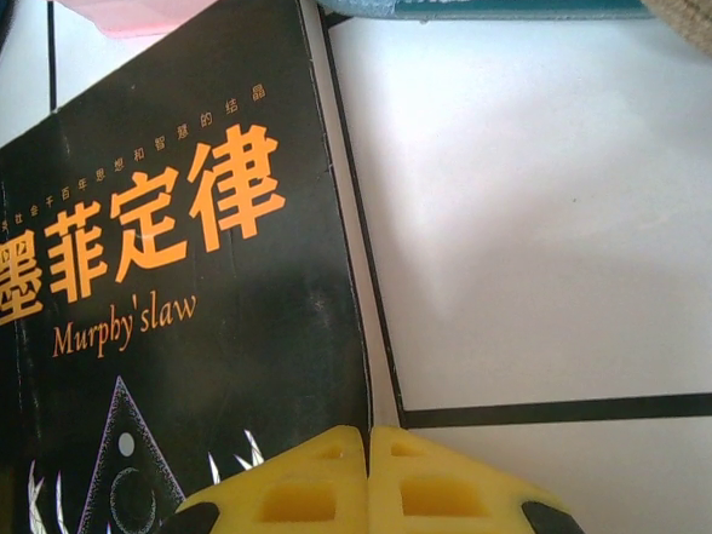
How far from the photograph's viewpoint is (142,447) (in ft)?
0.39

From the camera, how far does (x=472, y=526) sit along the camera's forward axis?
0.06 meters

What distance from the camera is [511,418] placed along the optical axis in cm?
9.5

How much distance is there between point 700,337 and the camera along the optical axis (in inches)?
3.22

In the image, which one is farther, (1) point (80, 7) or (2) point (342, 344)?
(1) point (80, 7)

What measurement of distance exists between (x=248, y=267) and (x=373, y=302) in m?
0.03

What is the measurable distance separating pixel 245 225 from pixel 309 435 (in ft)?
0.16

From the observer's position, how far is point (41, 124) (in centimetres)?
15.2

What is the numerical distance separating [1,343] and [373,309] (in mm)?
128

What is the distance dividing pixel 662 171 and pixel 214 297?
9.6 cm

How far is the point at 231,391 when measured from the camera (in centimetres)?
10.7

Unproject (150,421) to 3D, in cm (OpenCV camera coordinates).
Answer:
(-5.1, 3.9, 11.9)

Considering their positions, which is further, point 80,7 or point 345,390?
point 80,7

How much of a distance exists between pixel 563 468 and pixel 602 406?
0.01m

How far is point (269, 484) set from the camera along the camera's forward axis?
0.07 meters

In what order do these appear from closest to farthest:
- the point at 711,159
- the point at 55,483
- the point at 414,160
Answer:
the point at 711,159 → the point at 414,160 → the point at 55,483

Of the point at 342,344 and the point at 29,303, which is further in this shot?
the point at 29,303

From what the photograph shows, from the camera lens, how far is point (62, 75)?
174 mm

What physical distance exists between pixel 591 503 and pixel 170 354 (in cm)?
9.7

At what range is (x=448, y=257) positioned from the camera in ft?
0.34

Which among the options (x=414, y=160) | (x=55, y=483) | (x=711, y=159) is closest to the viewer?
(x=711, y=159)

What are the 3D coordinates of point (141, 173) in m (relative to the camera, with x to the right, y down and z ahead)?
(-0.057, -0.025, 0.128)

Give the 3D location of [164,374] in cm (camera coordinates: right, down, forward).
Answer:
(-4.8, 2.7, 11.8)
